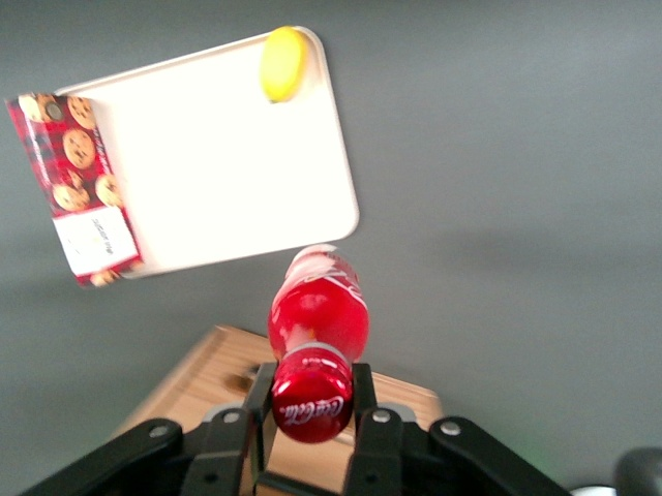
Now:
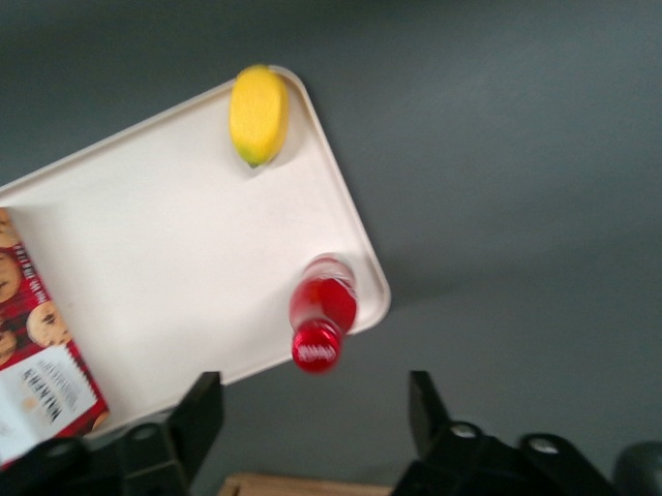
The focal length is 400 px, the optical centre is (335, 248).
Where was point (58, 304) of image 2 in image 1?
[117, 178]
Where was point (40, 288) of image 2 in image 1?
[107, 164]
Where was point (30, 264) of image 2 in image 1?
[102, 144]
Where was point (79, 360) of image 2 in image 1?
[127, 221]
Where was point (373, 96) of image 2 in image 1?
[375, 63]
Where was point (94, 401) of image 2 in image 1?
[135, 251]
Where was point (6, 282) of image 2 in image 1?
[86, 154]
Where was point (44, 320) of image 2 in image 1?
[108, 188]
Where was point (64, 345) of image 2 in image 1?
[119, 208]
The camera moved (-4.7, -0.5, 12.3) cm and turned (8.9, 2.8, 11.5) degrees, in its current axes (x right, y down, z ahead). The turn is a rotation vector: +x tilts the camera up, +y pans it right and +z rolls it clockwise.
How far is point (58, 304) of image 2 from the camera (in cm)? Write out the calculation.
Same point in image 1: (117, 178)
Lens distortion: small
Corrected for the turn = (117, 178) rotated by (-8.9, -2.8, -11.5) degrees = (89, 287)
Disparity in x = 89 - 58 = 31 px
Pixels from centre = 89 - 335 = -246 px
Depth = (focal length × move right - pixels from centre × move ahead) / disparity = (400 × (-4.7) - (-246) × 12.3) / 31 = (-1880 - (-3025.8)) / 31 = 1145.8 / 31 = 37.0 cm
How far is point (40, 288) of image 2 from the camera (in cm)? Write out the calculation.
Same point in image 1: (107, 164)
Lens distortion: small
Corrected for the turn = (107, 164) rotated by (-8.9, -2.8, -11.5) degrees = (77, 275)
Disparity in x = 77 - 40 = 37 px
Pixels from centre = 77 - 335 = -258 px
Depth = (focal length × move right - pixels from centre × move ahead) / disparity = (400 × (-4.7) - (-258) × 12.3) / 37 = (-1880 - (-3173.4)) / 37 = 1293.4 / 37 = 35.0 cm
